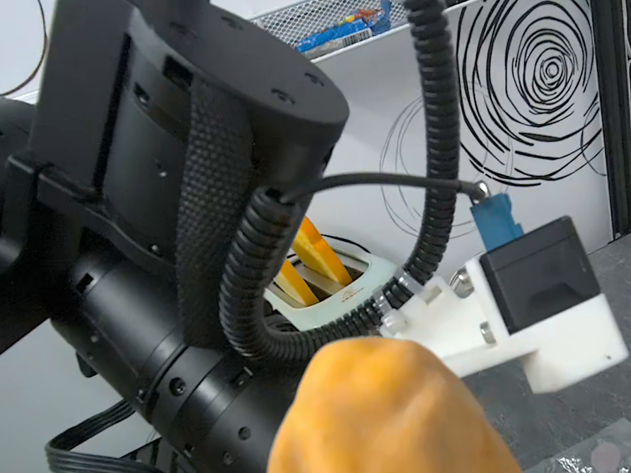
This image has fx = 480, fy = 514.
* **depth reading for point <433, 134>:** 0.130 m
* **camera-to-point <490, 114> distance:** 0.639 m
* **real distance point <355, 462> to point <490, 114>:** 0.646 m
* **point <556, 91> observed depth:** 0.643 m
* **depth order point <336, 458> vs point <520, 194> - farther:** point <520, 194>
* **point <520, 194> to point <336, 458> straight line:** 0.675 m
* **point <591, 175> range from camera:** 0.677 m
